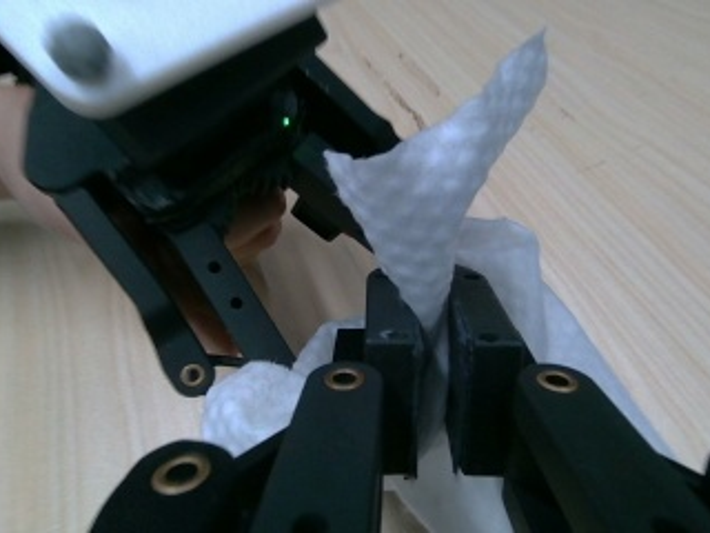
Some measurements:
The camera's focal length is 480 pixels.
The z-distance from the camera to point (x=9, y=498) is 17.5 cm.
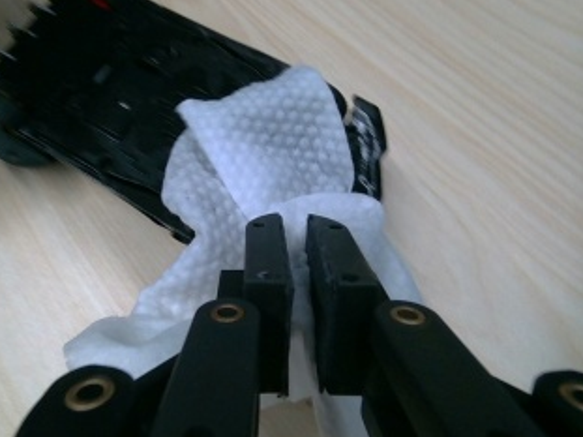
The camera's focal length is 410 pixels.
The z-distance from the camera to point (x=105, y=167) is 12.1 cm.
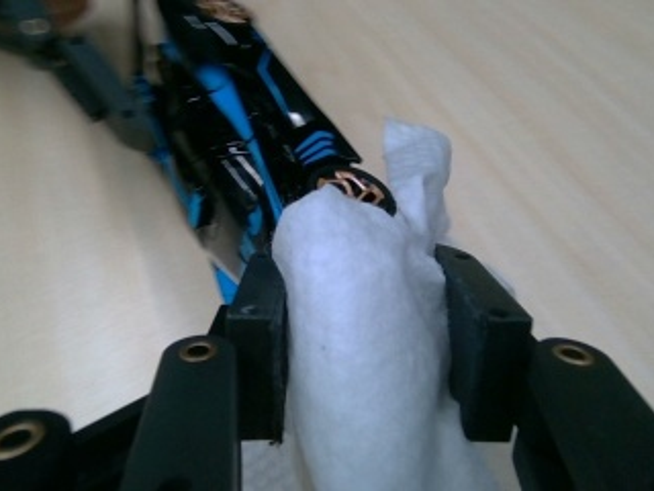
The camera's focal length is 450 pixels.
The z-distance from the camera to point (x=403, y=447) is 7.2 cm.
